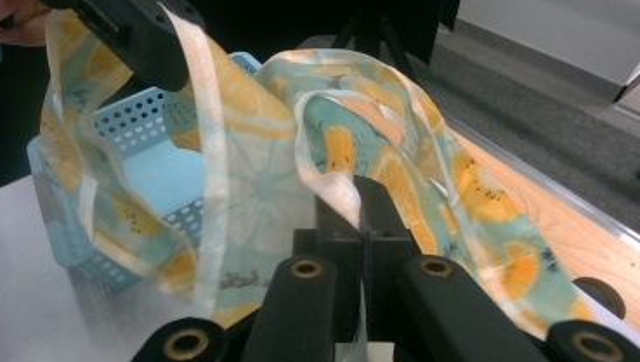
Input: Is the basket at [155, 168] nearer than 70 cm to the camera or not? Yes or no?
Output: Yes.
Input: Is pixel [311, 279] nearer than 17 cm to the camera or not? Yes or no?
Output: Yes.
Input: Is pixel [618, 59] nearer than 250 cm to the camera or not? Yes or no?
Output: Yes.
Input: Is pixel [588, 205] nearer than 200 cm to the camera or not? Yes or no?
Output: Yes.
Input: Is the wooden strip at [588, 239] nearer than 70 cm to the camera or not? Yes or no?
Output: Yes.
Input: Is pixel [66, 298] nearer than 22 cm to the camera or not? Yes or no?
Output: No.
